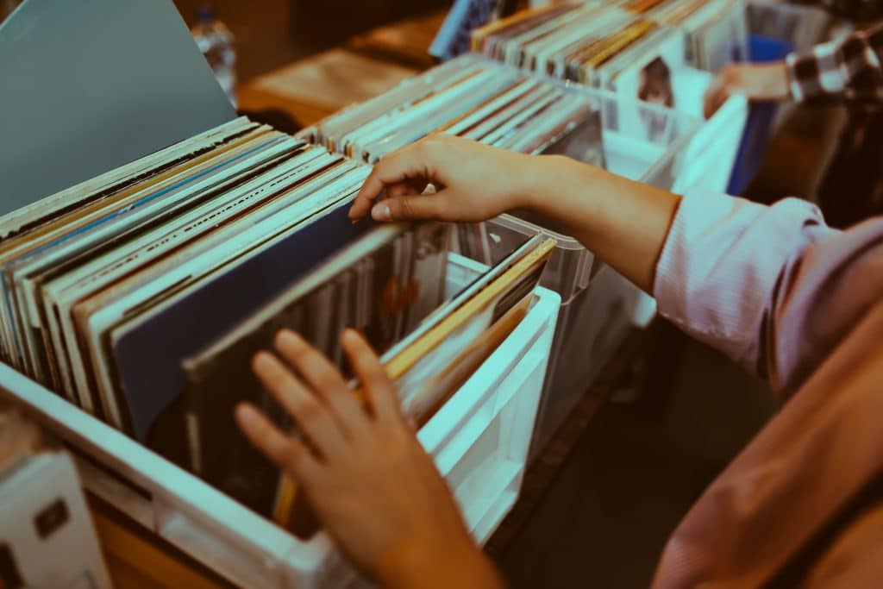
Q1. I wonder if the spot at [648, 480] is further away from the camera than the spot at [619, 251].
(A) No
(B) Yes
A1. (B)

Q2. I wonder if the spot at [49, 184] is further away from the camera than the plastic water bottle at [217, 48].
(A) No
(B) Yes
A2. (A)

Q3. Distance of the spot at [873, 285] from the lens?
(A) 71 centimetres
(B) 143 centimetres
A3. (A)

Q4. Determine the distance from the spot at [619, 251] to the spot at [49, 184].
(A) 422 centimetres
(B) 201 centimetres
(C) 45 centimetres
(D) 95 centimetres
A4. (C)

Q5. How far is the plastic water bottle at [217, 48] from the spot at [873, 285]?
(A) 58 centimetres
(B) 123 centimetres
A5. (B)

